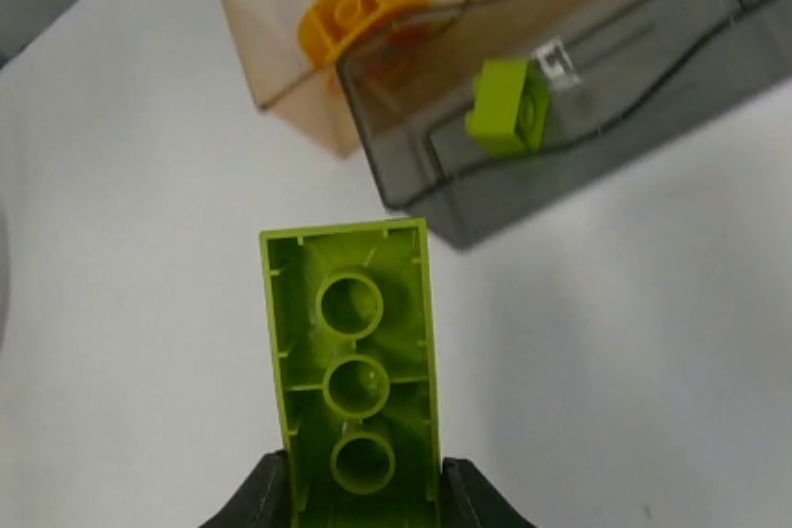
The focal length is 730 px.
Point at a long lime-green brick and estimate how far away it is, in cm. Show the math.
Position in the image: (356, 385)
Edges: (277, 386), (434, 374)
Size in pixels = √((434 - 277)² + (386 - 374)²) = 157 px
Actual size ≈ 3.2 cm
Depth = focal length · actual size / size in pixels = 730 · 3.2 / 157 = 14.9 cm
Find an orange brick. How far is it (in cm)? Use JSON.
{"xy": [356, 4], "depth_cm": 33.2}
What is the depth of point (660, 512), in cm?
27.3
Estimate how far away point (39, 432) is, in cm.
44.9
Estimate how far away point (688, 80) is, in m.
0.26
